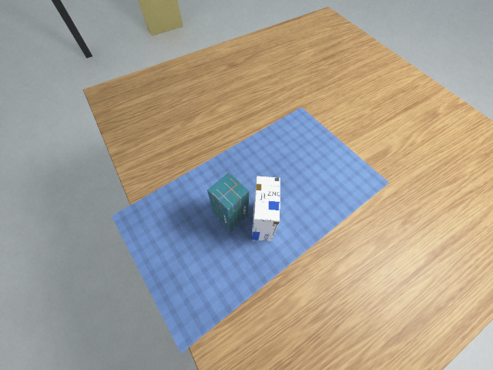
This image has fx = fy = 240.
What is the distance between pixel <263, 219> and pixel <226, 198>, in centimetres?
6.7 cm
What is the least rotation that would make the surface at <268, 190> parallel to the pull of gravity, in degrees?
90°
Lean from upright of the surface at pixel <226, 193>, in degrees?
90°
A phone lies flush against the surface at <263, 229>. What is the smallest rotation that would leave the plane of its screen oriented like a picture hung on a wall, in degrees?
0°
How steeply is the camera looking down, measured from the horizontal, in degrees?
61°
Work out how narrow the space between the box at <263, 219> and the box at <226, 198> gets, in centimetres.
1.0 cm
